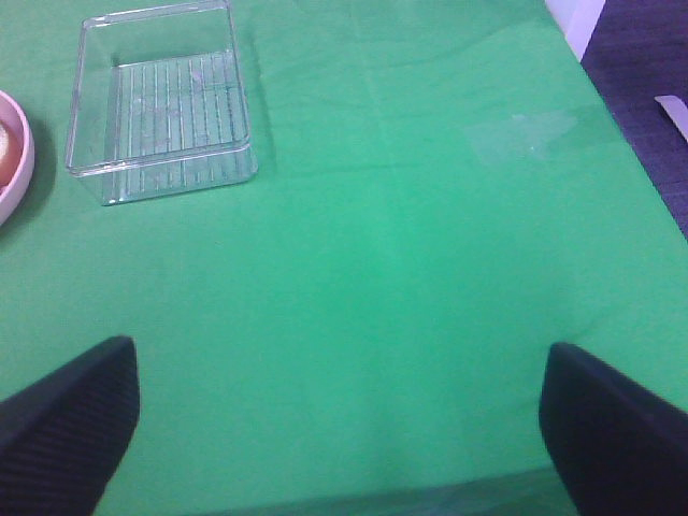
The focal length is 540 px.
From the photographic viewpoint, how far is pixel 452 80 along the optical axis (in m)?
0.494

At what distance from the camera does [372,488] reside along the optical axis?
301 mm

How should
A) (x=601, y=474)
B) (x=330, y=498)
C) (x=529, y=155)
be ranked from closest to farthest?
(x=601, y=474) < (x=330, y=498) < (x=529, y=155)

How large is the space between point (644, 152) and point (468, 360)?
115.1 cm

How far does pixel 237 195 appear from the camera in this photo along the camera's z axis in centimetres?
42.2

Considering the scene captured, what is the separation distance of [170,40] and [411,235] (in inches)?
12.08

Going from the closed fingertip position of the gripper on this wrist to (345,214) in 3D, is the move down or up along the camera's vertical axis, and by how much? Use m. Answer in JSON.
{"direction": "up", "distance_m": 0.050}

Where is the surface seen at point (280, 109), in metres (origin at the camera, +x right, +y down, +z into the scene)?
(-0.057, -0.115, 0.478)

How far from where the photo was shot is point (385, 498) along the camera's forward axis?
0.978 ft

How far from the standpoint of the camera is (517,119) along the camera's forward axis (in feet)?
1.514

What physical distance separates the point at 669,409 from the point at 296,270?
30.3 cm

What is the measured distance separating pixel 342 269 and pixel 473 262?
9.3cm

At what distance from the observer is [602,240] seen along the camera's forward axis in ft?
1.278

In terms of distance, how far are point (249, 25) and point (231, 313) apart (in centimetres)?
32.7

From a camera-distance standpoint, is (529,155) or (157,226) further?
(529,155)

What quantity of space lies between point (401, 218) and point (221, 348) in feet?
0.524

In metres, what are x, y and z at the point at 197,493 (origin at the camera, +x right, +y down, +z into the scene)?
(-0.082, 0.142, 0.302)

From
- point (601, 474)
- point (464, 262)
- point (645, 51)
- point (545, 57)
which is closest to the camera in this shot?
point (601, 474)

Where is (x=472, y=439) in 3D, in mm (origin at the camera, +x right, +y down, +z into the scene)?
(74, 116, 314)

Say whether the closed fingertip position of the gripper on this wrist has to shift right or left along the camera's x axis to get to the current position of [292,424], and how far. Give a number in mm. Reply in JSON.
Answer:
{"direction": "left", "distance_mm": 31}

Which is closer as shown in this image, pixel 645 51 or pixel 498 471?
pixel 498 471

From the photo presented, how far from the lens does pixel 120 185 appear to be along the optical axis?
41.1 centimetres

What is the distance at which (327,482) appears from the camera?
30.3 cm

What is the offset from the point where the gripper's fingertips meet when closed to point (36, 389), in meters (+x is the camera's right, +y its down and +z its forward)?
(-0.051, -0.006, -0.030)

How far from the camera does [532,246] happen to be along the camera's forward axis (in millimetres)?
387

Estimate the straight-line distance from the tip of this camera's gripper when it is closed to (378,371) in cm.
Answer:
22.5

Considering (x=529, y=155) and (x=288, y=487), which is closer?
(x=288, y=487)
